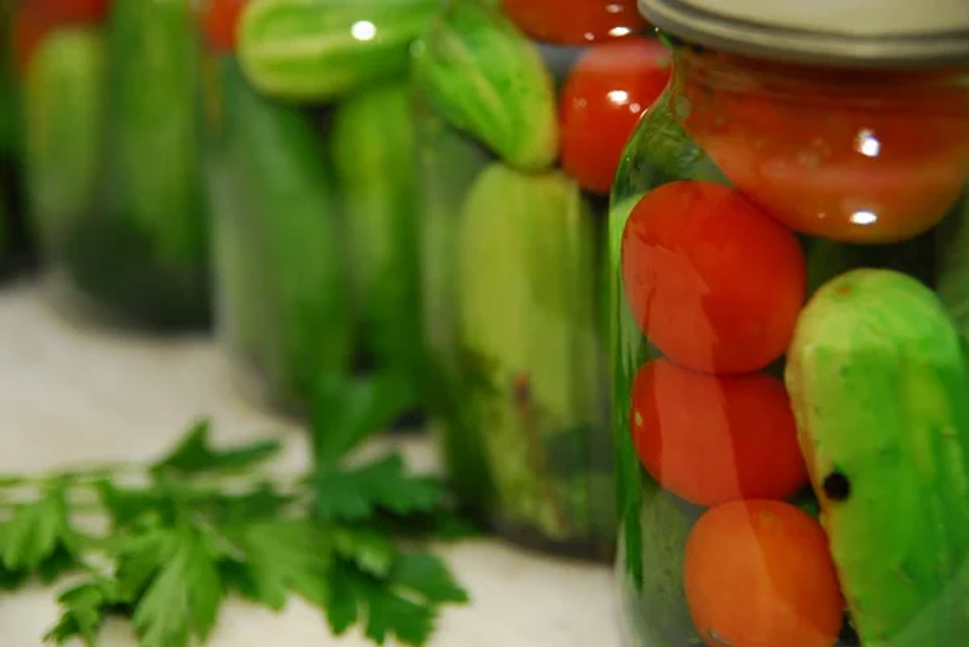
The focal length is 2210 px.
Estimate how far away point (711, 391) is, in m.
0.46
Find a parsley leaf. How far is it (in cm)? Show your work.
Position in the image: (213, 457)
Endpoints: (152, 467), (281, 447)
Size in the image = sqrt((281 - 152)**2 + (467 - 447)**2) = 131 px
Real size ~ 3.4 cm
Depth = focal length * real size / size in the image = 2210 * 3.4 / 131 = 57.4 cm
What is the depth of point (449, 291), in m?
0.55
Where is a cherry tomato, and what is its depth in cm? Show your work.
Position in the image: (711, 278)
Endpoints: (646, 194), (776, 358)
Size in the image = sqrt((776 - 646)**2 + (358 - 194)**2) = 209 px
Real size ~ 4.2 cm
Depth = focal length * real size / size in the image = 2210 * 4.2 / 209 = 44.4 cm
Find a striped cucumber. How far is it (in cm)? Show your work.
Position in the image: (530, 339)
Endpoints: (517, 171), (546, 536)
Size in the image = sqrt((546 - 517)**2 + (536 - 171)**2) = 366 px
Real size ~ 8.8 cm
Depth = focal length * real size / size in the image = 2210 * 8.8 / 366 = 53.1 cm
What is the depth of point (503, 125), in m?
0.51
